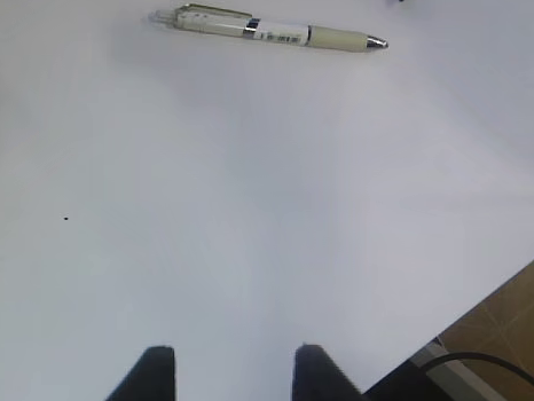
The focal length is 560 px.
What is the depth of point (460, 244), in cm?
37.6
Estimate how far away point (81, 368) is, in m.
0.329
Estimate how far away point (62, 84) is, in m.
0.335
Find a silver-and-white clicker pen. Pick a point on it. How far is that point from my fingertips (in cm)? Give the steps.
Where the fingertips would meet: at (235, 386), depth ≈ 12.0 cm
Silver-and-white clicker pen: at (199, 18), depth ≈ 34.3 cm
Ahead = object depth − fingertip depth = 34.3 − 12.0 = 22.3 cm
Right of the fingertips ≈ -1.8 cm
Down from the fingertips ≈ -16.4 cm
Straight-line distance = √(ahead² + right² + down²) = √(22.3² + (-1.8)² + (-16.4)²) = 27.7 cm
